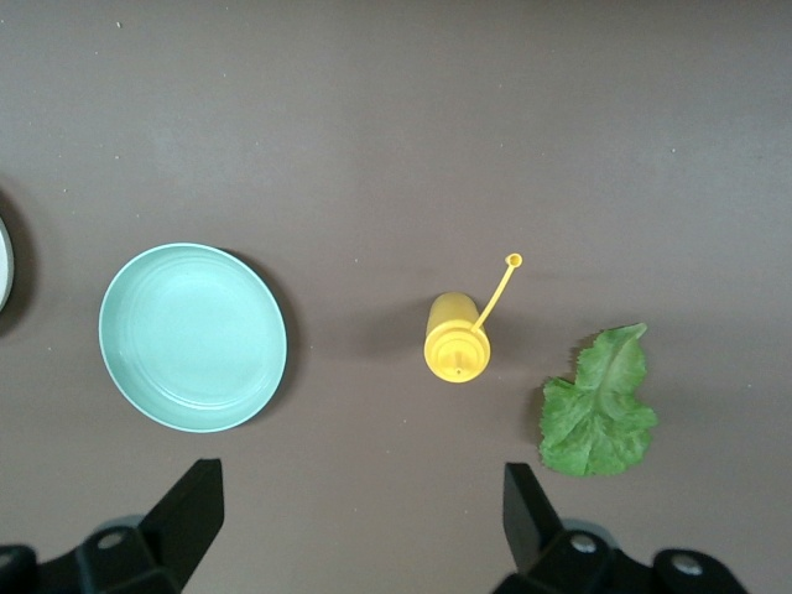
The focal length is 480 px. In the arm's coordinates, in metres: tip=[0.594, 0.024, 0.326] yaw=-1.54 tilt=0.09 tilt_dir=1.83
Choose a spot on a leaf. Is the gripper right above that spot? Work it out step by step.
Leaf: at (595, 423)
Where the gripper would land: (413, 314)
Error right in the picture: about 0.184 m
Error up in the picture: about -0.111 m
Picture right, in the arm's axes = (cos(yaw), sin(yaw)) = (cos(-1.54), sin(-1.54)) = (0.031, -1.000)
Picture up, in the arm's axes = (-sin(yaw), cos(yaw)) = (1.000, 0.031)
Move = error right * picture right + error up * picture up = 0.184 * (0.031, -1.000) + (-0.111) * (1.000, 0.031) = (-0.105, -0.187) m
New position = tip + move = (0.594, 0.024) + (-0.105, -0.187) = (0.489, -0.163) m
Length of the move = sqrt((-0.105)^2 + (-0.187)^2) = 0.214 m
Lined up (within 0.02 m)? 0.214 >= 0.02, so no
